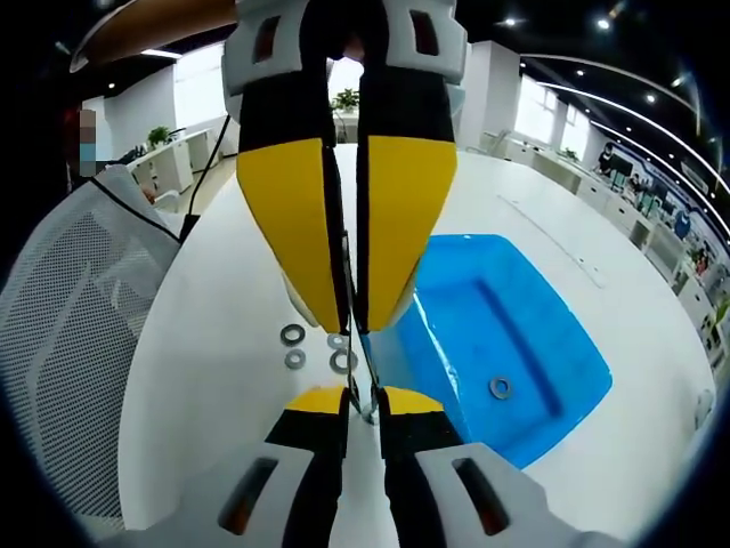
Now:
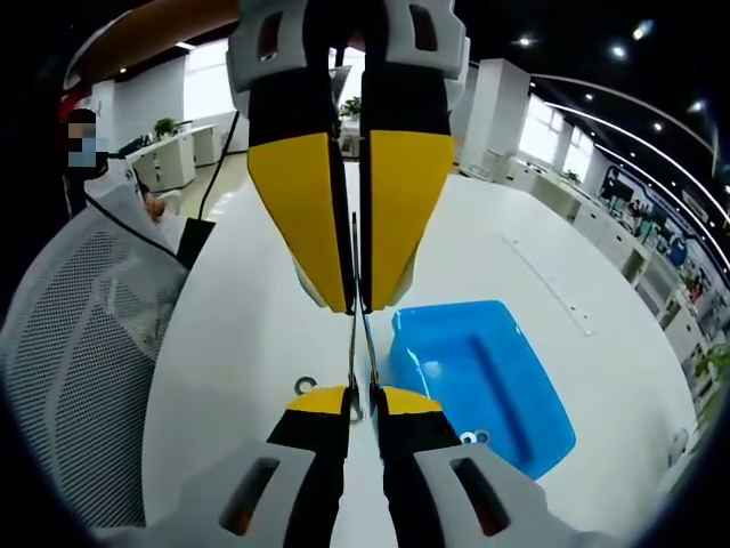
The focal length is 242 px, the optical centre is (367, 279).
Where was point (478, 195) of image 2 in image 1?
[474, 165]
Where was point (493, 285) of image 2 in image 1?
hidden
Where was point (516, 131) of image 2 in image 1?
[510, 112]
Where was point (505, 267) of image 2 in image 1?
[507, 222]
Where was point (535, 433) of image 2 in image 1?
[563, 377]
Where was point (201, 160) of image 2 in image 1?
[197, 165]
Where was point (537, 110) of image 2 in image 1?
[530, 90]
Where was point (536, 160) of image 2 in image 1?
[533, 140]
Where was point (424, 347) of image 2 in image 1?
[425, 289]
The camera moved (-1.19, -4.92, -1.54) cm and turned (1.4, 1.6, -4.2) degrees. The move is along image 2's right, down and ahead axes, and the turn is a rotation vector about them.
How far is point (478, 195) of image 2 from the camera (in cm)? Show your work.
Same point in image 1: (474, 165)
Lens distortion: too large to triangulate
Estimated depth ≈ 67.3 cm
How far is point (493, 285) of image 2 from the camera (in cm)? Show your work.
Same point in image 1: hidden, so can't triangulate
Estimated depth ≈ 32.6 cm
